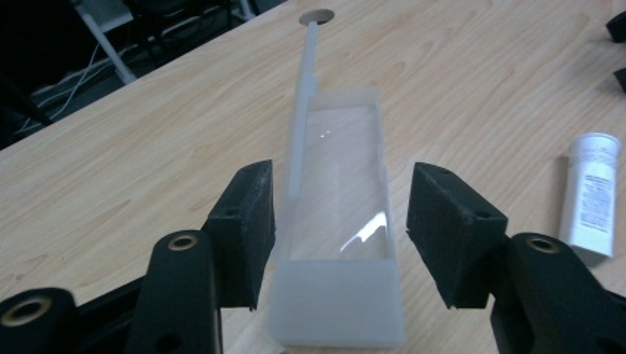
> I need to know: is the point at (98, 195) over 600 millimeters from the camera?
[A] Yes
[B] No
B
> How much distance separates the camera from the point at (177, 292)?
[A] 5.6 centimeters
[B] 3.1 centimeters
A
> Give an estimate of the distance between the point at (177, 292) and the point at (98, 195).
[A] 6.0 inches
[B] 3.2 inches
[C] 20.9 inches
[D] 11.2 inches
D
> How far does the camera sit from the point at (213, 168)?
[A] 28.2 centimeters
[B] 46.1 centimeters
A
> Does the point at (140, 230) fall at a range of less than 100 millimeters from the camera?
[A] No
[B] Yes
A
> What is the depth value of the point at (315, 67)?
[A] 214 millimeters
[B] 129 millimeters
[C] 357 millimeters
C
